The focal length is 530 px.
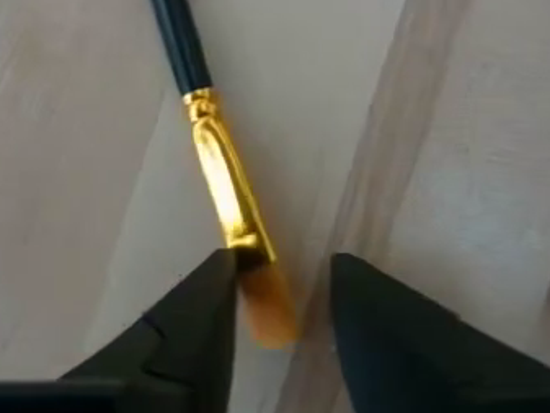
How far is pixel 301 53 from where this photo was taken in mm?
108

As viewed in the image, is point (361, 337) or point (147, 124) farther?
point (147, 124)

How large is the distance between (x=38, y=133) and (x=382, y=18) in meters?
0.08

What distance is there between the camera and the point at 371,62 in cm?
10.7

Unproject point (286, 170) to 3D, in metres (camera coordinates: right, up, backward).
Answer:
(0.002, 0.007, -0.108)

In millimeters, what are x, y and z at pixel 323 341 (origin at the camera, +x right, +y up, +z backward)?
(9, -27, -108)

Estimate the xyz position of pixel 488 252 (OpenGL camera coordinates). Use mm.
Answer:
(41, -9, -106)

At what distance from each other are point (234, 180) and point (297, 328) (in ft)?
0.11

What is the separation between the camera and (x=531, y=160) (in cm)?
10.5

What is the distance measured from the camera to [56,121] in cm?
11.2

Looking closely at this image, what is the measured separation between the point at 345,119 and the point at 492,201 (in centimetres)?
3.2

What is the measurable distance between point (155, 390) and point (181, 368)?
0.02m

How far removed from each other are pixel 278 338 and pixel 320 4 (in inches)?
2.70

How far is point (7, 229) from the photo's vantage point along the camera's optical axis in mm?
113

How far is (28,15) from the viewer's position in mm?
112

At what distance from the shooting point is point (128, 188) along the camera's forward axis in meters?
0.11

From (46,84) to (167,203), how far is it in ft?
0.13

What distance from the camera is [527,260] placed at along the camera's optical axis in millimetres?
105

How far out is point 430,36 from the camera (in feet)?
0.35
